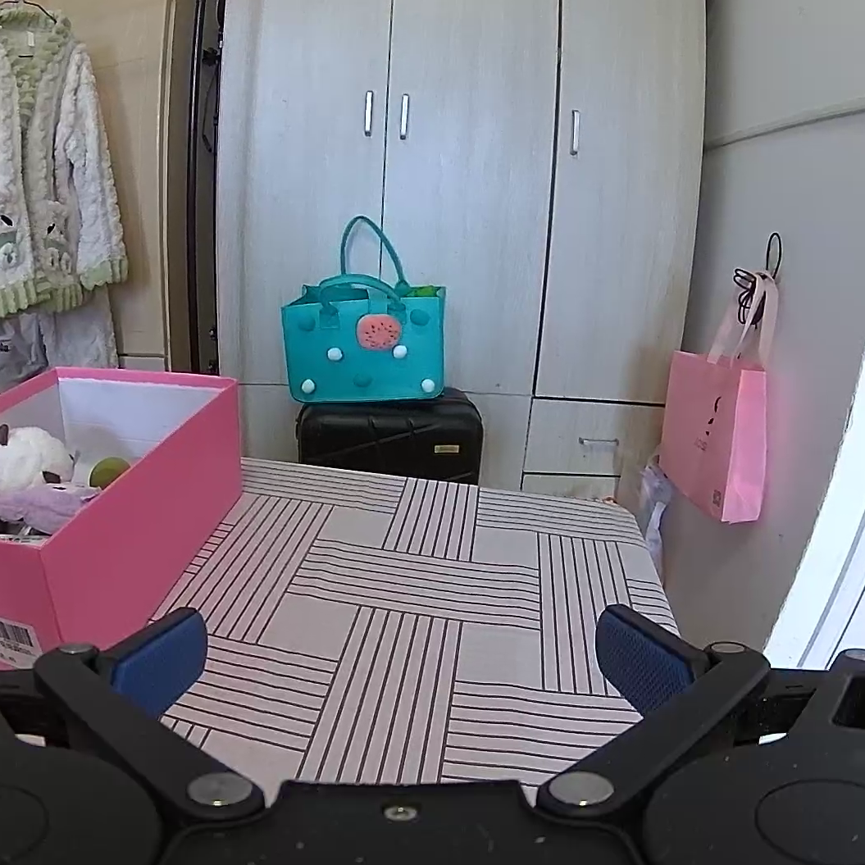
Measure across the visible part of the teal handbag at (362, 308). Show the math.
Actual size ≈ 29.7 cm
Edges: (281, 311), (444, 306)
Size in pixels = √((444 − 281)² + (311 − 306)²) = 163 px
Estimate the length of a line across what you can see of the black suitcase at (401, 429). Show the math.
Actual size ≈ 35.2 cm
Edges: (297, 419), (483, 438)
Size in pixels = √((483 − 297)² + (438 − 419)²) = 187 px
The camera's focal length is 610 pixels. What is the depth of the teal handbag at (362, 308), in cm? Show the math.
Distance from the camera = focal length × actual size / size in pixels = 610 × 29.7 / 163 = 111.1 cm
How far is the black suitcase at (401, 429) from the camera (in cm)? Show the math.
Distance from the camera = focal length × actual size / size in pixels = 610 × 35.2 / 187 = 114.8 cm
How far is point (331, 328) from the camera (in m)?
1.089
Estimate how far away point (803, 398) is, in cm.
79.1
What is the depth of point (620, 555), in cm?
49.7
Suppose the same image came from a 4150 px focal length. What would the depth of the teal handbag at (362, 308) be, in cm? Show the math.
Distance from the camera = focal length × actual size / size in pixels = 4150 × 29.7 / 163 = 756.2 cm
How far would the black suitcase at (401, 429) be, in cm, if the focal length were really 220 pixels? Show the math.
Distance from the camera = focal length × actual size / size in pixels = 220 × 35.2 / 187 = 41.4 cm
